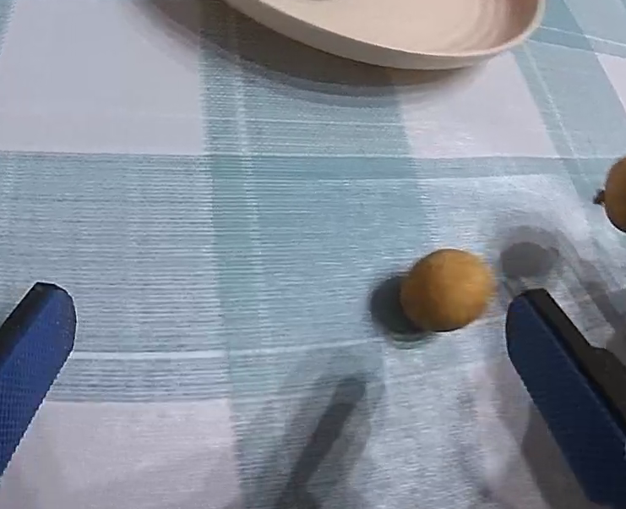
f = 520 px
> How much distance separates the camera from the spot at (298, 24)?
Roughly 16 cm.
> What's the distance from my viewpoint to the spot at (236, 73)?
About 18 cm.
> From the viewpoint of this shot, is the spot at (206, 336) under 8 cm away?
No.
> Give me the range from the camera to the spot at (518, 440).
16 cm, roughly.
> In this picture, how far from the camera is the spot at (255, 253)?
Maybe 15 cm.
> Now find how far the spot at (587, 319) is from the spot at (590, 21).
I'd say 20 cm.
